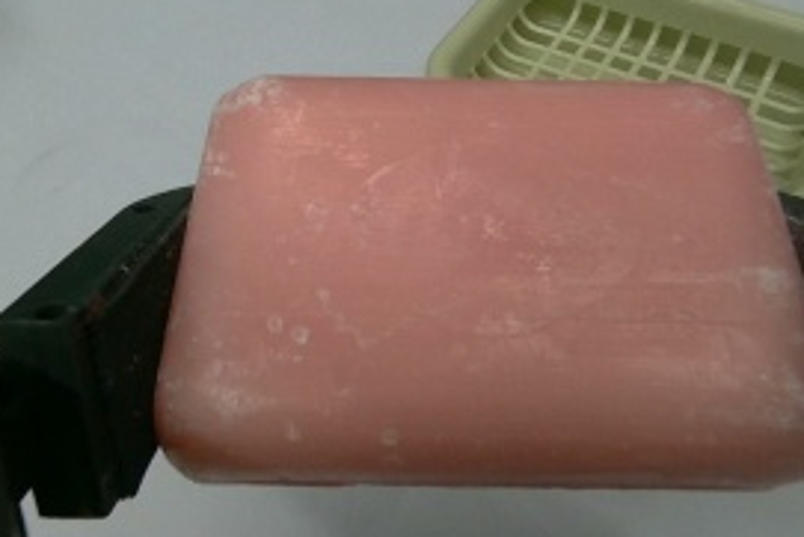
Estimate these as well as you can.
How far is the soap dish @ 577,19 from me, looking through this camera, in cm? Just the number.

23.5

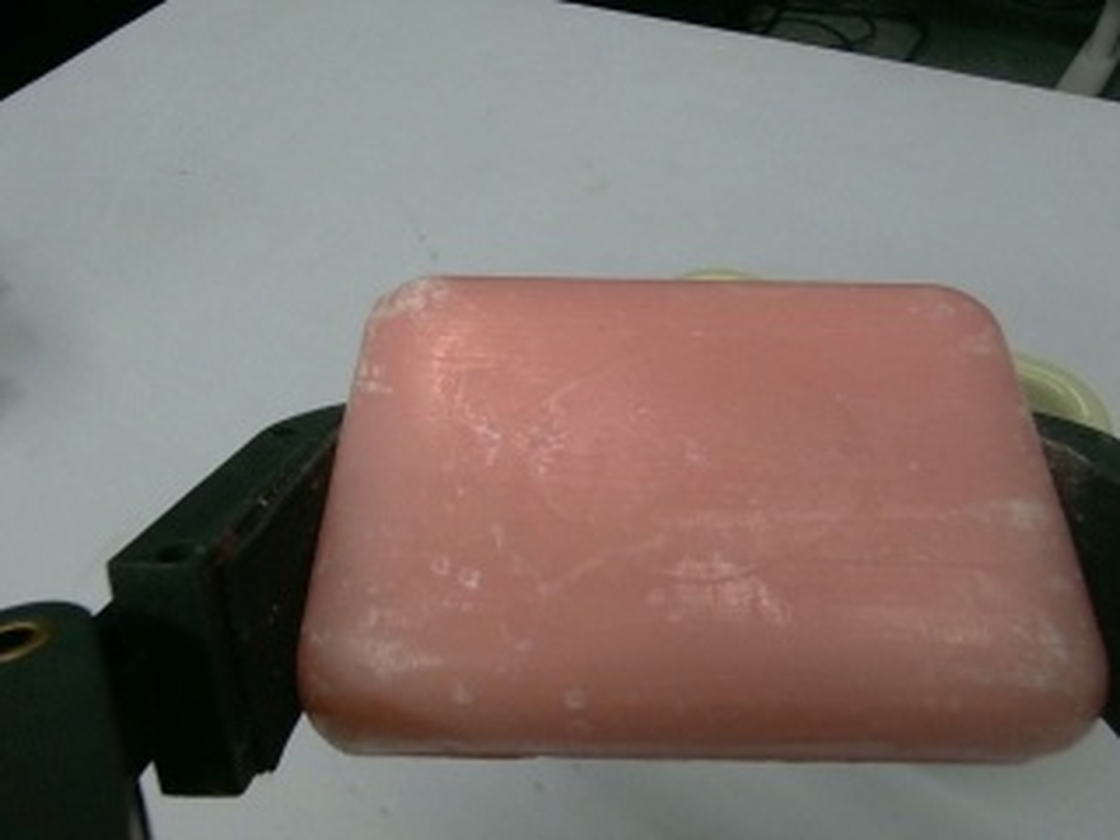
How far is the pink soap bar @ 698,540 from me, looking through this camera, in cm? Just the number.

7.0

